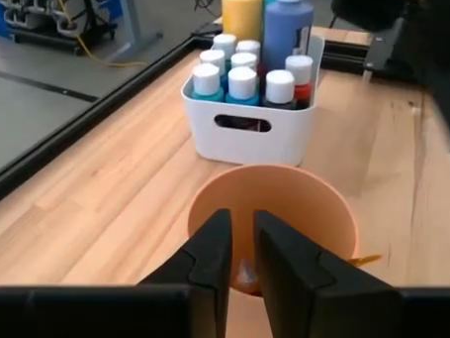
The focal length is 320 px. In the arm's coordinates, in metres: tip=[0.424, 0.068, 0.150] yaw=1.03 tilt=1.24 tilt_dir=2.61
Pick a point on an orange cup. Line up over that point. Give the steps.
Orange cup: at (276, 203)
Spot straight below the gripper: below the image
Error right in the image ~ 0.023 m
Error up in the image ~ 0.051 m
Image right, in the arm's axes = (cos(yaw), sin(yaw)) = (cos(1.03), sin(1.03)) = (0.515, 0.857)
Image up, in the arm's axes = (-sin(yaw), cos(yaw)) = (-0.857, 0.515)
Move = error right * image right + error up * image up = 0.023 * (0.515, 0.857) + 0.051 * (-0.857, 0.515) = (-0.032, 0.046) m
New position = tip + move = (0.424, 0.068) + (-0.032, 0.046) = (0.392, 0.114) m
Length of the move = sqrt((-0.032)**2 + 0.046**2) = 0.056 m
Already lined up (within 0.02 m)? 0.056 >= 0.02, so no
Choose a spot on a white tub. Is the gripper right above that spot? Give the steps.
White tub: at (252, 138)
Spot straight below the gripper: below the image
Error right in the image ~ 0.027 m
Error up in the image ~ 0.200 m
Image right, in the arm's axes = (cos(yaw), sin(yaw)) = (cos(1.03), sin(1.03)) = (0.515, 0.857)
Image up, in the arm's axes = (-sin(yaw), cos(yaw)) = (-0.857, 0.515)
Move = error right * image right + error up * image up = 0.027 * (0.515, 0.857) + 0.200 * (-0.857, 0.515) = (-0.157, 0.126) m
New position = tip + move = (0.424, 0.068) + (-0.157, 0.126) = (0.267, 0.194) m
Length of the move = sqrt((-0.157)**2 + 0.126**2) = 0.201 m
Lined up (within 0.02 m)? 0.201 >= 0.02, so no
